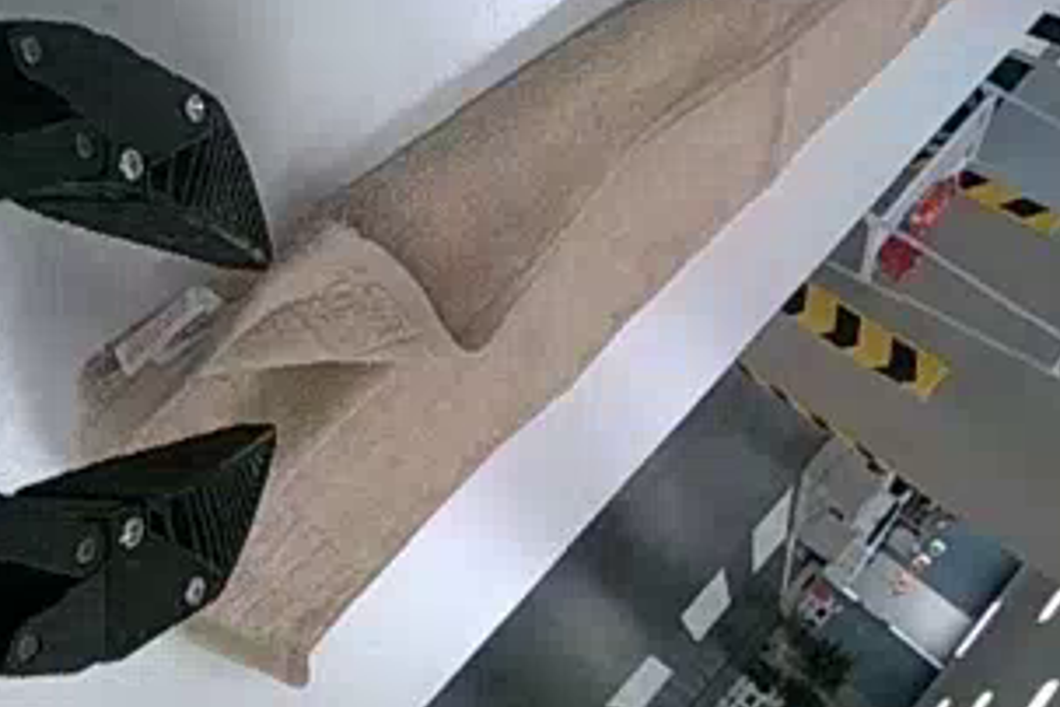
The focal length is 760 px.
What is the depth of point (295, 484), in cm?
34.6
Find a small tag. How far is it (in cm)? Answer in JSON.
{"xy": [155, 341], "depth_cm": 27.5}
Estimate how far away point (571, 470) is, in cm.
57.1
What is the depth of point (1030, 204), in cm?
229.4
